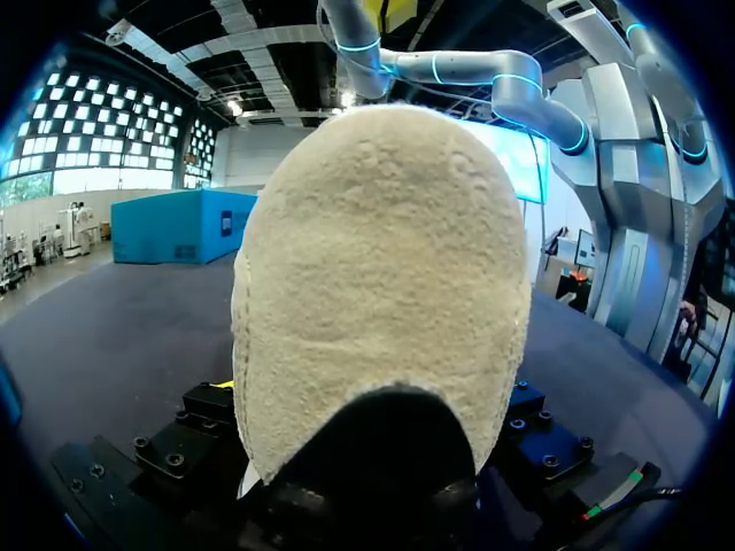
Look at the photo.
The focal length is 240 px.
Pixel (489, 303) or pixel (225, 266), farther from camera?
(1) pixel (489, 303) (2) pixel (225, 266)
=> (2) pixel (225, 266)
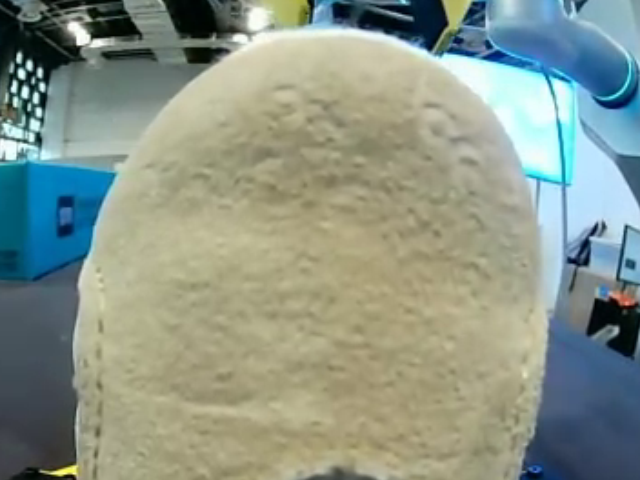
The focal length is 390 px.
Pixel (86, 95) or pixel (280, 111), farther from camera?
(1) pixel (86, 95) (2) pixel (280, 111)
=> (1) pixel (86, 95)
